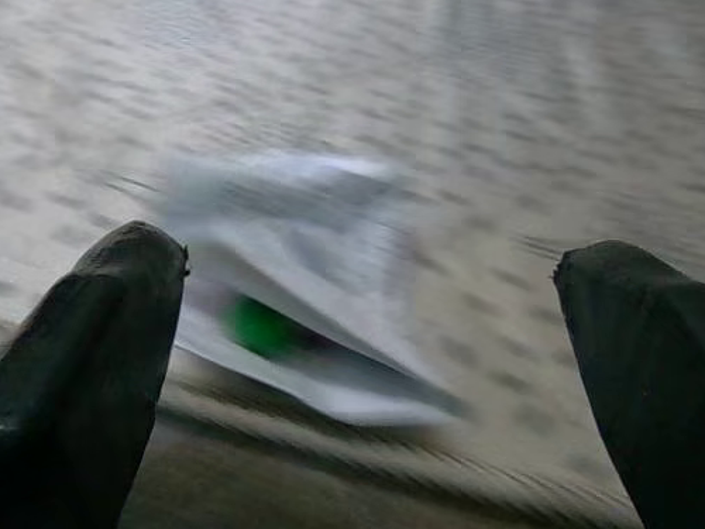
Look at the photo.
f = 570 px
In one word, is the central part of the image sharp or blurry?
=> Blurry
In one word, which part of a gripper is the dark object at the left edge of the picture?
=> Finger
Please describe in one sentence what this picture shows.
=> A motion-blurred, pale wrapper-like item with a green patch lies on a light, speckled surface between two dark gripper fingers.
So how far is the crumpled white wrapper seen at column 296, row 272 from the spot at column 506, row 69 in centimeters? Don't use digits.
=> nineteen centimetres
